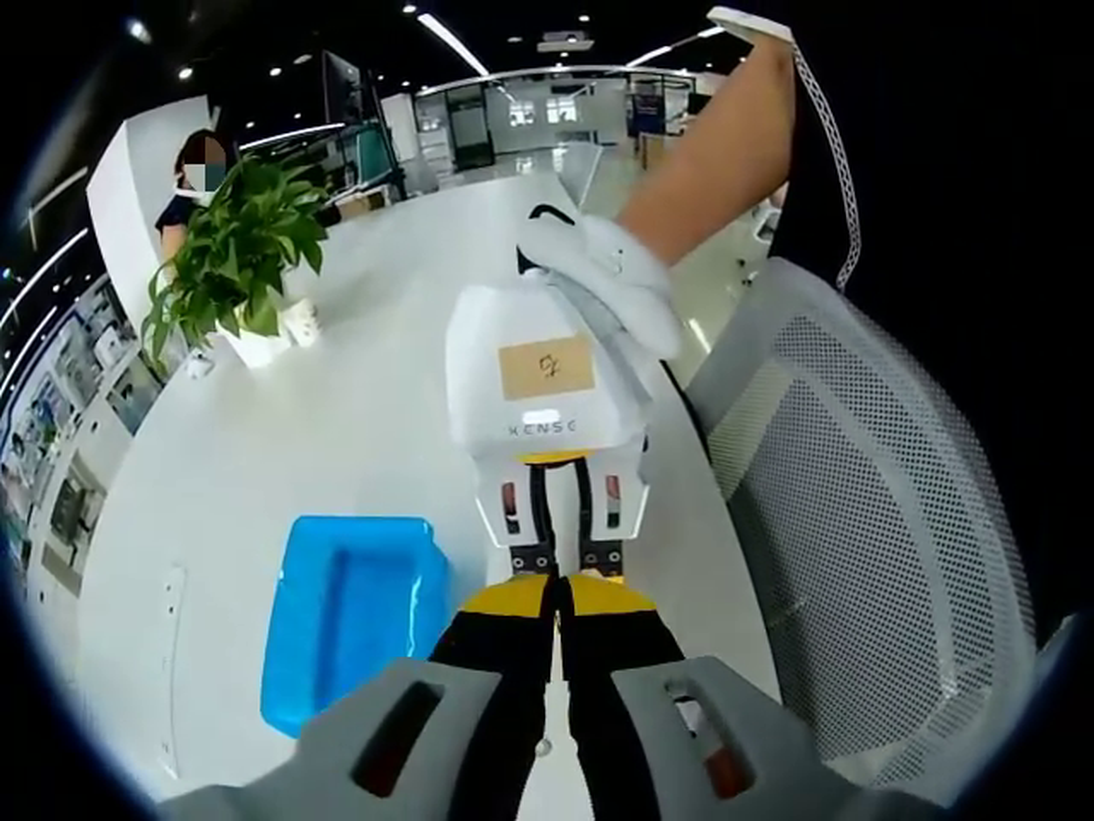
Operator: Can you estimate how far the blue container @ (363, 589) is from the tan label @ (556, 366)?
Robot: 24.0 cm
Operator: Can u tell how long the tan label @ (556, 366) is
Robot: 2.7 cm
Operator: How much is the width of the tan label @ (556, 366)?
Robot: 1.6 cm
